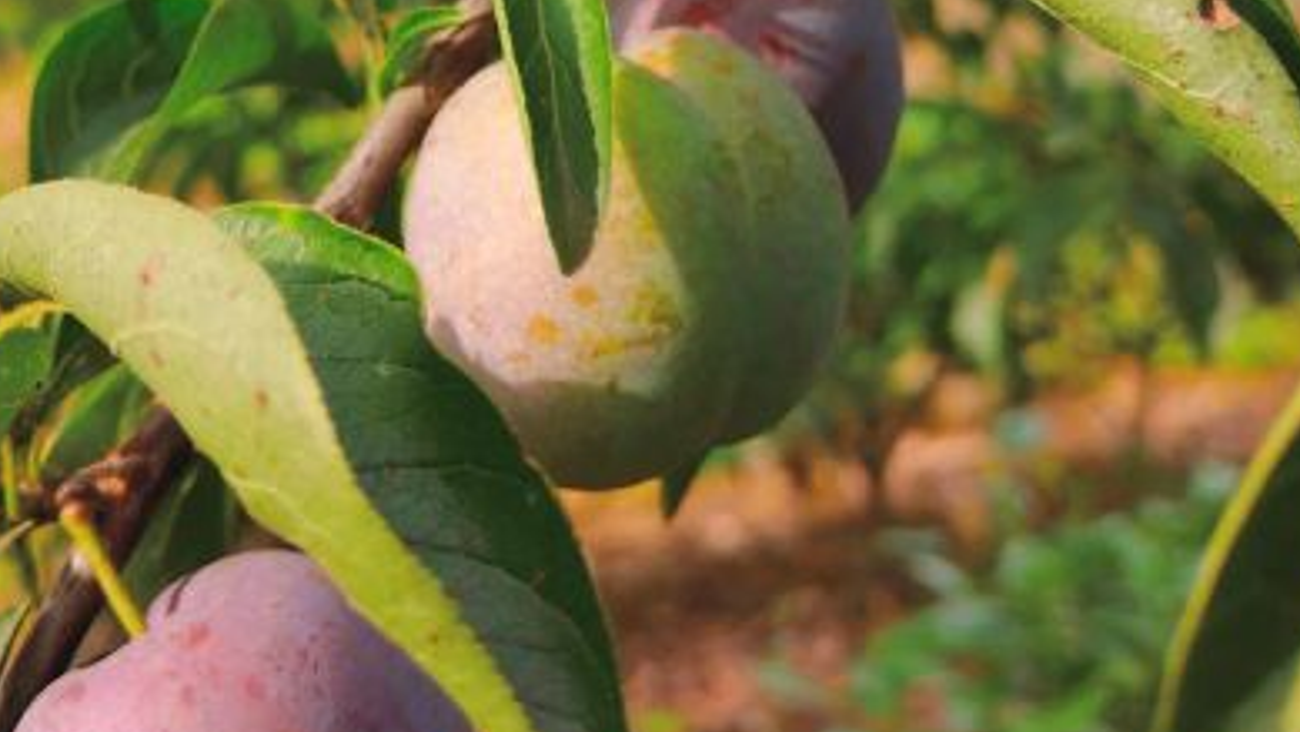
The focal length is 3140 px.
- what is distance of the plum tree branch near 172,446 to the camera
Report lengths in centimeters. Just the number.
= 36
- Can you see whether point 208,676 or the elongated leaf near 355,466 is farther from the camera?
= point 208,676
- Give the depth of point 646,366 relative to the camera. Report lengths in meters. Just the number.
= 0.34
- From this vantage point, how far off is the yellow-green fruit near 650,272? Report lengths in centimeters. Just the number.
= 34
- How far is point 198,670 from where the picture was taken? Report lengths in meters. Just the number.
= 0.33
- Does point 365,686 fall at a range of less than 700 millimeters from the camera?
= Yes.
